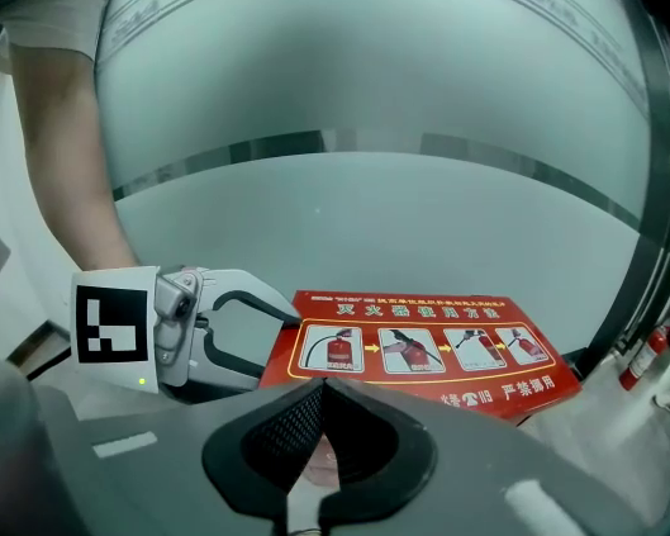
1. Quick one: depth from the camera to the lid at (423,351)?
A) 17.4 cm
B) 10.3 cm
A
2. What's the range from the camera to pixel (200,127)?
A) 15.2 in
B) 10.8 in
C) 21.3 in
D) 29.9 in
B
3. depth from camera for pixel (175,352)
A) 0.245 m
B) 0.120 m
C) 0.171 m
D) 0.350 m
B
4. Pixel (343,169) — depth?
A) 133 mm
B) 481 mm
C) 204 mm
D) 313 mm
D
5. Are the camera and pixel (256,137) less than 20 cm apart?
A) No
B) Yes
A
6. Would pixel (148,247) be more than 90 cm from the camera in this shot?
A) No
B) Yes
A
